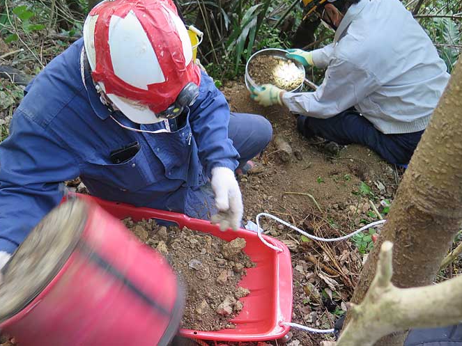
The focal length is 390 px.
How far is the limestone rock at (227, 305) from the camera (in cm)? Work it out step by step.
Edges: (228, 295), (223, 315)
Physical span ≈ 8.6 cm
Span in pixels = √((228 - 223)² + (315 - 295)²) = 21 px
Depth = focal length × physical span / span in pixels = 390 × 8.6 / 21 = 159.7 cm
